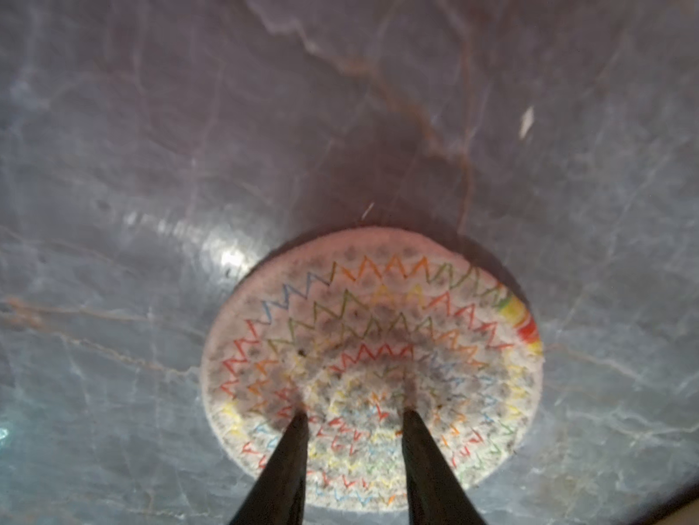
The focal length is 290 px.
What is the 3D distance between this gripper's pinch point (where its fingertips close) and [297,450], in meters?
0.023

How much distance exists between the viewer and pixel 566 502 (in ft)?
0.416

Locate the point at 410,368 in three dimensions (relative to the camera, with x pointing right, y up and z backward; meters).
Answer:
(0.018, -0.029, -0.087)

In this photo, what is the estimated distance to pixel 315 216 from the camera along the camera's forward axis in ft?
0.247

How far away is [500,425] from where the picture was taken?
0.096 meters

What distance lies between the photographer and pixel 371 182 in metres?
0.072

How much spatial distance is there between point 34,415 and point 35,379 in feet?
0.054

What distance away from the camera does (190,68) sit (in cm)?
6.2

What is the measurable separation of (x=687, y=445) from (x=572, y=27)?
15.1cm

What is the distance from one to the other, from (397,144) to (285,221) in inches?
1.29

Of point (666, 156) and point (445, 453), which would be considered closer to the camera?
point (666, 156)

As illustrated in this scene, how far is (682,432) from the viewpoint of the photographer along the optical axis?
110 millimetres

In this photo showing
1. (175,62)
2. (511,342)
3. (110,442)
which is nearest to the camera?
(175,62)

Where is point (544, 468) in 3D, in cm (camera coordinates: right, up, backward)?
(7.8, -7.8, -11.7)

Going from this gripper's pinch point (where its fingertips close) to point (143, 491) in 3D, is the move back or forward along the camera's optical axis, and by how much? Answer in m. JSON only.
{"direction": "forward", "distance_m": 0.024}

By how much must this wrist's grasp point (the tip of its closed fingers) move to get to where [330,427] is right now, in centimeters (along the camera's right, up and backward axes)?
(-0.8, -0.1, -0.2)

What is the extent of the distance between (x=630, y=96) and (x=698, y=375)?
0.097 meters

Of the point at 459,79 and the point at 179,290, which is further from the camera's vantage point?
the point at 179,290

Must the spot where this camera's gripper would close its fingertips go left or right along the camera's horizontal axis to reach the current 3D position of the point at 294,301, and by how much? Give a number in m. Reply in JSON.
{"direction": "left", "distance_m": 0.017}

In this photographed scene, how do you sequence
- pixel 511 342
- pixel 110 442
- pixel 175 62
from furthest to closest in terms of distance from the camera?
1. pixel 110 442
2. pixel 511 342
3. pixel 175 62

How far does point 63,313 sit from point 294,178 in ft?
0.254

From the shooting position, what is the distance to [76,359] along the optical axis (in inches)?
3.65

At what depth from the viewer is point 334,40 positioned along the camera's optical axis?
6.0 centimetres

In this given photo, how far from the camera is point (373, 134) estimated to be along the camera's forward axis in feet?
0.222

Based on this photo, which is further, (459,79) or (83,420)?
(83,420)

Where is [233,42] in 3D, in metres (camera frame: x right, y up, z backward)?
(-0.024, 0.042, -0.061)

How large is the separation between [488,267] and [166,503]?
5.95 inches
